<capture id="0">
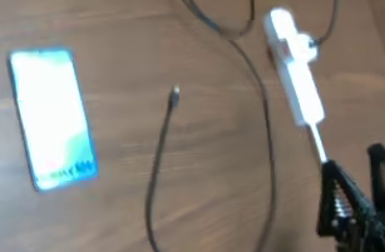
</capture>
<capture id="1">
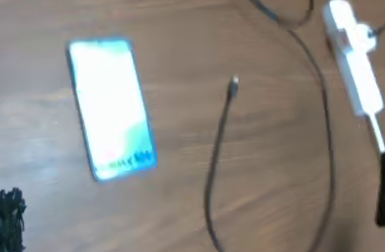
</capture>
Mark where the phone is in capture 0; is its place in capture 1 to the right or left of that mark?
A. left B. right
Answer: B.
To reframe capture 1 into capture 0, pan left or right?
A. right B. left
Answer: A.
